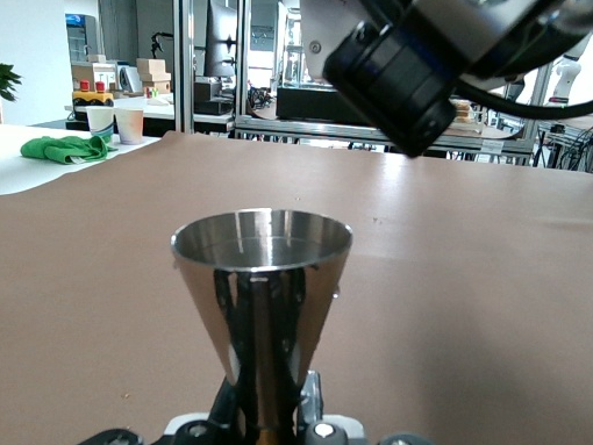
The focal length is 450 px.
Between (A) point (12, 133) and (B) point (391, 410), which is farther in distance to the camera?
(A) point (12, 133)

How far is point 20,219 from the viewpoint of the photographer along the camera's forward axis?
22.19 inches

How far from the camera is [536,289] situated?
0.470 metres

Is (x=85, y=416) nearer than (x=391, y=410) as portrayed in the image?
Yes

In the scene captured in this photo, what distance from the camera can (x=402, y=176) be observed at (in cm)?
96.2

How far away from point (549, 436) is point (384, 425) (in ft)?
0.336

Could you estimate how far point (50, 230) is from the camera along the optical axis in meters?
0.532

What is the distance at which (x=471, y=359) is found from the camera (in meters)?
0.340

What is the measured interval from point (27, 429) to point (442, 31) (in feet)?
0.959

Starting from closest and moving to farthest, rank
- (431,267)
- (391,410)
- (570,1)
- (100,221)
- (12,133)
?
1. (570,1)
2. (391,410)
3. (431,267)
4. (100,221)
5. (12,133)

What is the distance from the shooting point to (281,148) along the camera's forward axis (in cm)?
119.0

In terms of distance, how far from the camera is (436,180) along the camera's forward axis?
3.109 ft

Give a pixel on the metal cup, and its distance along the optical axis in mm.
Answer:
(261, 292), 104 mm

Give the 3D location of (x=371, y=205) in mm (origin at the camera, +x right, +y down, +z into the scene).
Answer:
(122, -28, 736)

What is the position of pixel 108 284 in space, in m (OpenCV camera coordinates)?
(-0.174, 0.057, 0.415)

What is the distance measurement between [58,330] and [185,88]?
986 millimetres

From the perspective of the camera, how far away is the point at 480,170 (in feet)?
3.606

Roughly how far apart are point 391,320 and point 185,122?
1002 millimetres
